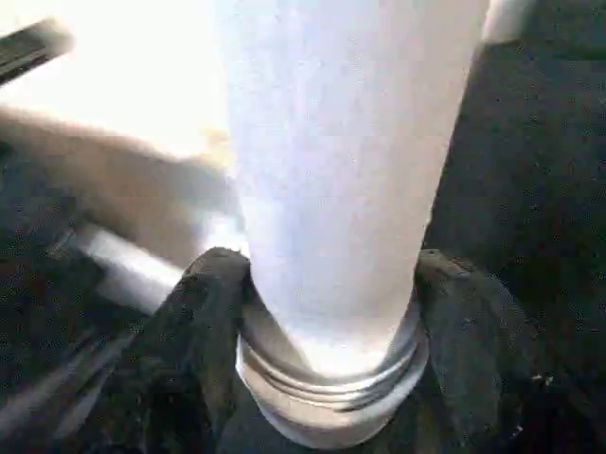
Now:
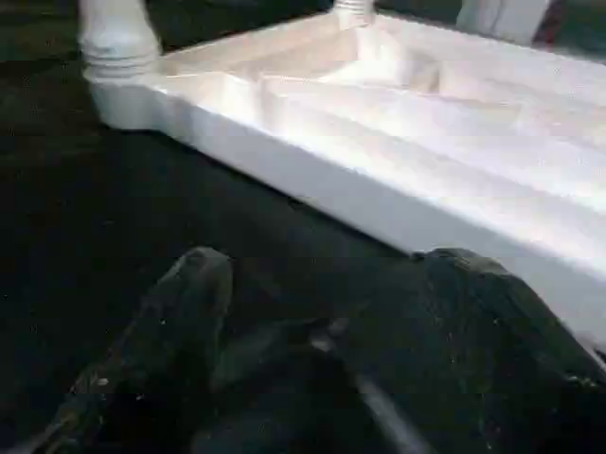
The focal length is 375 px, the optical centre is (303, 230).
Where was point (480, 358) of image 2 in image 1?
on the gripper
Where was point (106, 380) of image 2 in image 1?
on the gripper
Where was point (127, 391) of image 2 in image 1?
on the gripper
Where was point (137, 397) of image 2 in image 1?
on the gripper
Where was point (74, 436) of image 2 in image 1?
on the gripper
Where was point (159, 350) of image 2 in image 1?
on the gripper
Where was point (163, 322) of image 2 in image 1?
on the gripper
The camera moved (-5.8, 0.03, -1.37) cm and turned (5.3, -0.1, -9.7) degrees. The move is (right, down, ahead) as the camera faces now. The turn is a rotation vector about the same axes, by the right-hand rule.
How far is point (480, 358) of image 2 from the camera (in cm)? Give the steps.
In image 1: it moves with the camera, so can't triangulate
Estimated depth ~ 7.5 cm
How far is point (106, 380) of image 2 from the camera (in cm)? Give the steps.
In image 1: it moves with the camera, so can't triangulate
Estimated depth ~ 5.6 cm
